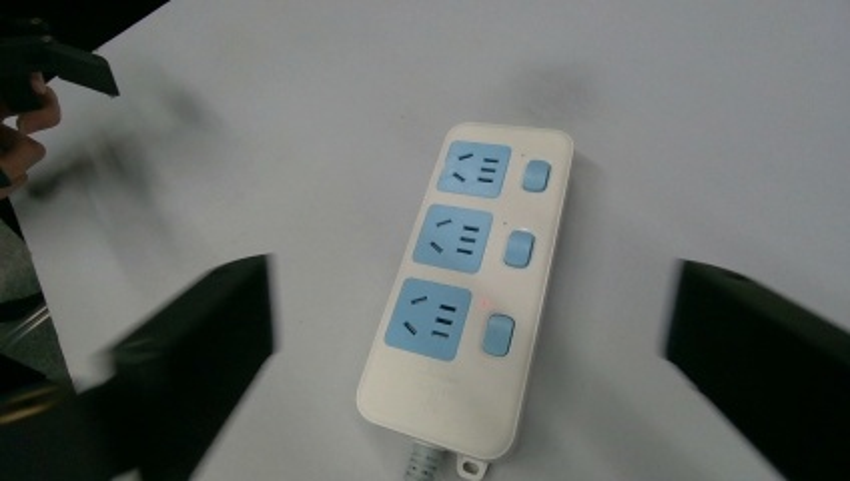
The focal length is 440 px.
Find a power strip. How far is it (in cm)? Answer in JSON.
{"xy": [444, 381], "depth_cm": 18.6}
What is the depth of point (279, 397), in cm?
23.1
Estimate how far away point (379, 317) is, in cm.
23.8
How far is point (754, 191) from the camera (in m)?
0.219
